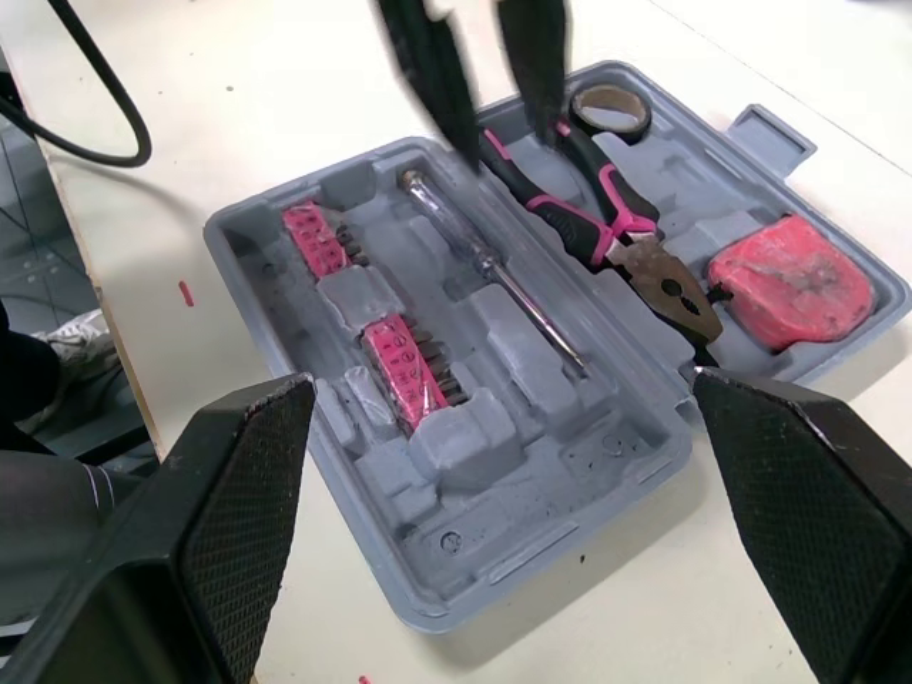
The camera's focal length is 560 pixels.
Is the red tape measure small enough across to fit a 99mm opening? Yes
Say which is more distant from the camera: the tape roll or the pliers. Out of the tape roll and the pliers, the one further from the camera is the tape roll.
the depth at the slim tester screwdriver? No need to be exact. From where the picture was taken, the slim tester screwdriver is about 261mm away.
Say the depth of the red tape measure. No need to be exact. Along the camera's viewing axis, the red tape measure is 229mm out.
